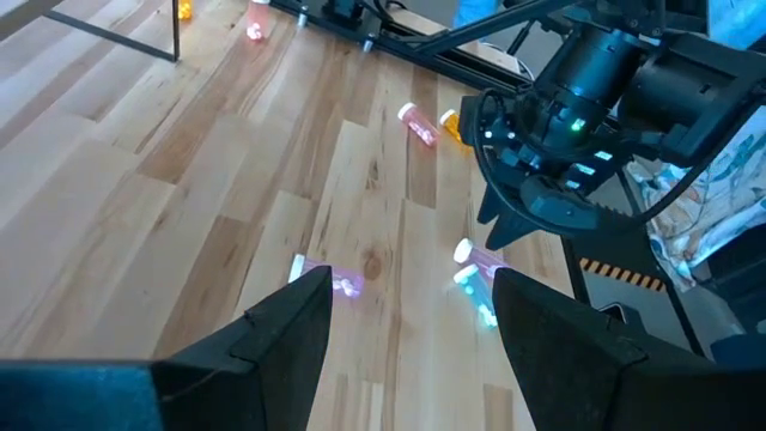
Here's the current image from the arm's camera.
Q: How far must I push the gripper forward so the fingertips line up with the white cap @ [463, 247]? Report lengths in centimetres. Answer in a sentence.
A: Moving straight along its axis, the tool tip reaches the level of the white cap @ [463, 247] after 28.8 centimetres.
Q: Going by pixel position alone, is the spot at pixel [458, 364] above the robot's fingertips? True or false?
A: False.
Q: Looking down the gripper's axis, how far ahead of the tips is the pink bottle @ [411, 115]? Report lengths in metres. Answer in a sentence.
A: The axial distance from the jaws to the pink bottle @ [411, 115] is 0.441 metres.
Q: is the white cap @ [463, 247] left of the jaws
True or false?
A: False
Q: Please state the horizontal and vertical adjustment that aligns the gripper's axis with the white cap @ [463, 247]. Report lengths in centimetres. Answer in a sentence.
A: To center the white cap @ [463, 247] on the tool axis, the gripper moves 7.3 centimetres to the right and 11.6 centimetres down.
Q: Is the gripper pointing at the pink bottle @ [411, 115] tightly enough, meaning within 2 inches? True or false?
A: True
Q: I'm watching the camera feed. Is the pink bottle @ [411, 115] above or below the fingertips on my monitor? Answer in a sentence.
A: In the picture, the pink bottle @ [411, 115] is above the fingertips.
